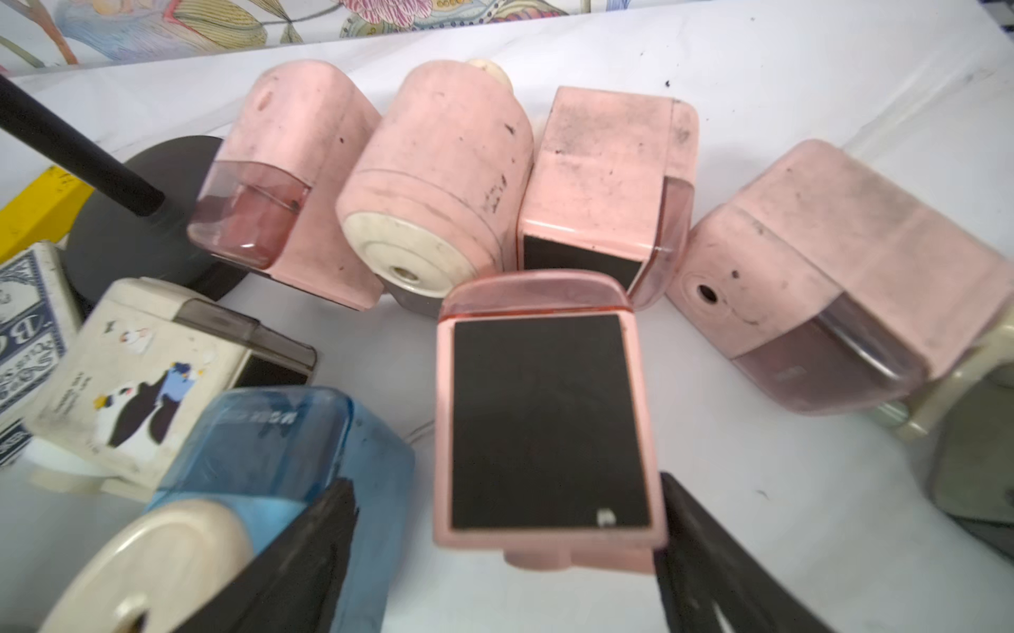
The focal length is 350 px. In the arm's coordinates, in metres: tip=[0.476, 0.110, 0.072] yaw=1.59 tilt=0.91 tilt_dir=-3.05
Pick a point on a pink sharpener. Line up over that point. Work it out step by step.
Pink sharpener: pixel (262, 220)
Spot straight below the gripper: (506, 499)
Offset right in the image ~ -0.076 m
Offset up in the image ~ 0.076 m
Image right, in the arm's axes = (cos(yaw), sin(yaw)) = (cos(1.59), sin(1.59)) = (-0.019, 1.000)
Image up, in the arm's axes = (-sin(yaw), cos(yaw)) = (-1.000, -0.019)
Move = offset right * image right + offset up * image up = -0.076 * (-0.019, 1.000) + 0.076 * (-1.000, -0.019) = (-0.075, -0.077) m
New position = tip + move = (0.476, 0.110) + (-0.075, -0.077) = (0.401, 0.033) m
Length of the move = sqrt((-0.075)**2 + (-0.077)**2) = 0.107 m
Lined up before the move (within 0.02 m)? 0.107 >= 0.02, so no
